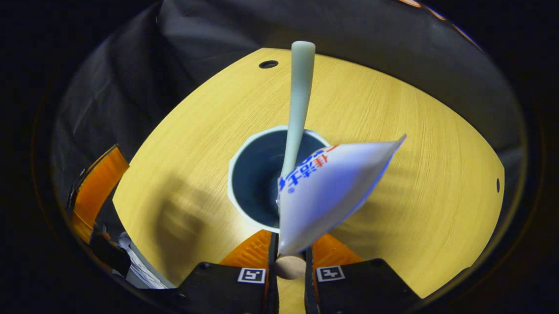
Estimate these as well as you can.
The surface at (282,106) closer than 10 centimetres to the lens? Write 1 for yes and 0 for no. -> 0
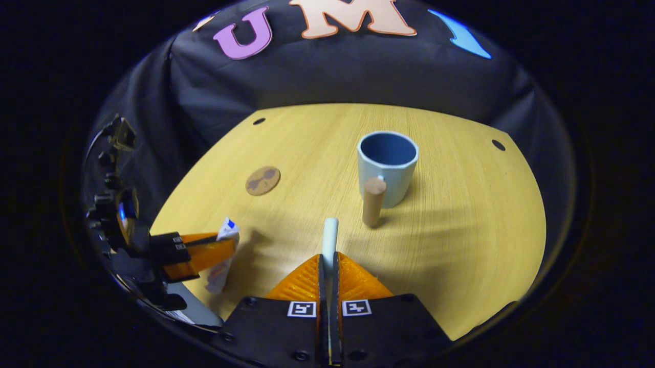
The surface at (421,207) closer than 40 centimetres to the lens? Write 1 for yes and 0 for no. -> 1
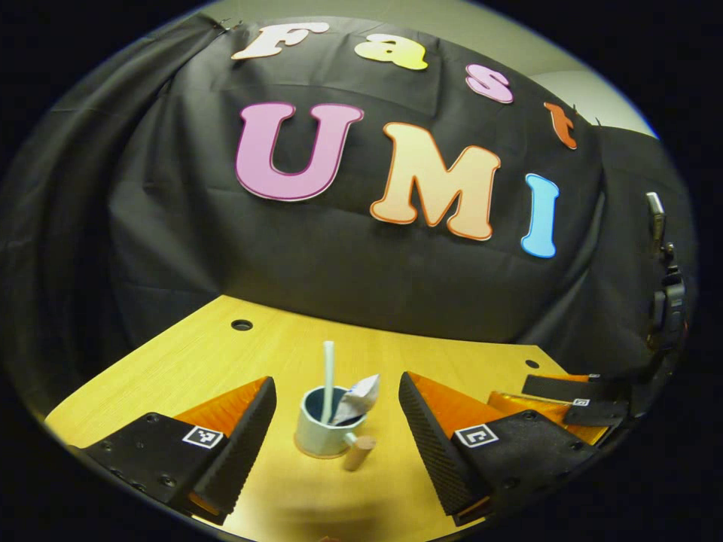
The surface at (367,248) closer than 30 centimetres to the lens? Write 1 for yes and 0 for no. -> 0
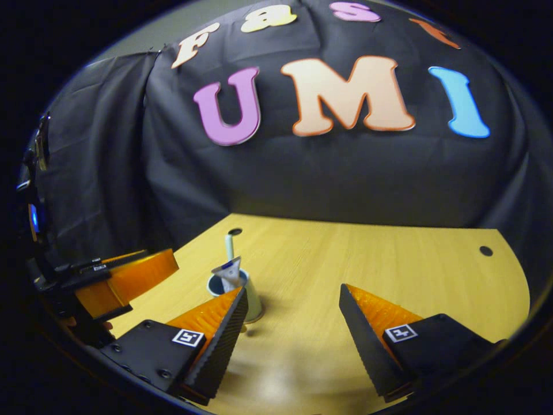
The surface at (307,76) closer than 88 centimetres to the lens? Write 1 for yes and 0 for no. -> 1
